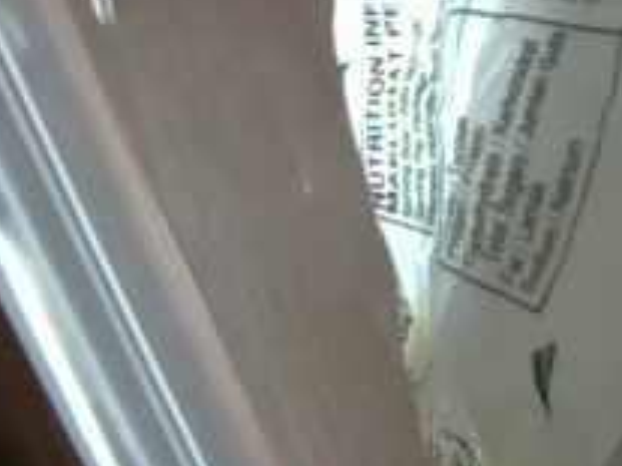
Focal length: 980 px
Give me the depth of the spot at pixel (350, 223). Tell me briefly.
Depth: 20.3 centimeters.
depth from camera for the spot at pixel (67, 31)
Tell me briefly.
Somewhere near 19.7 centimeters.
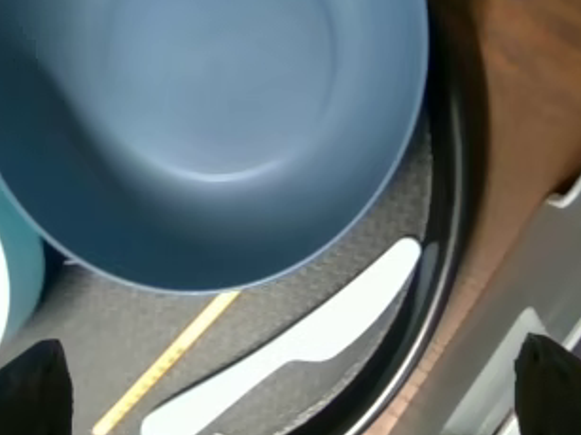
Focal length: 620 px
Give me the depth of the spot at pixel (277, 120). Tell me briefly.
Depth: 28.2 centimeters.
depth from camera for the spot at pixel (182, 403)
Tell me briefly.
Somewhere near 31.9 centimeters.
